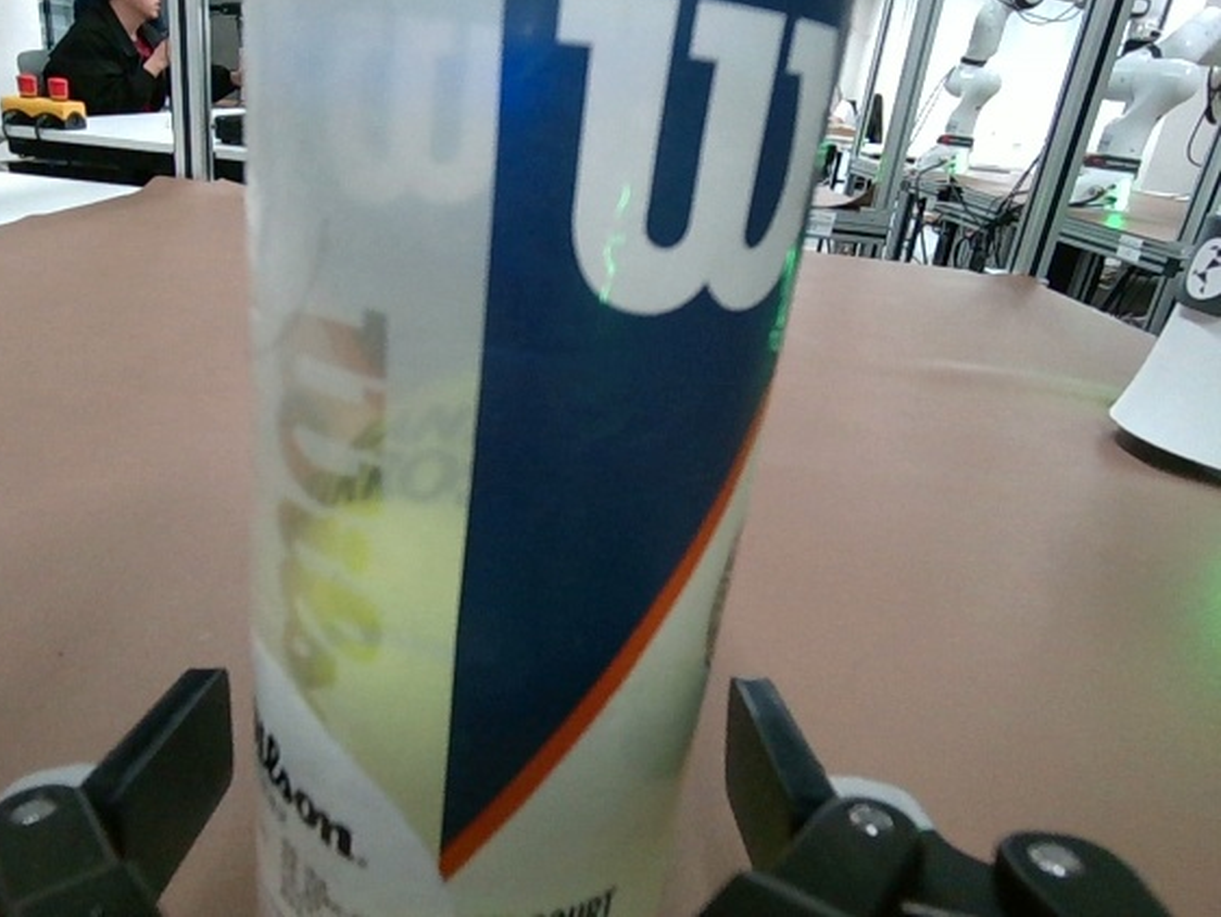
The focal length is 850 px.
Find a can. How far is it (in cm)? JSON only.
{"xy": [537, 90], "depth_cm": 7.7}
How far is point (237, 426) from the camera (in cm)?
44.1
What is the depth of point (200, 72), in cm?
110.1
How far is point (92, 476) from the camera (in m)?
0.378
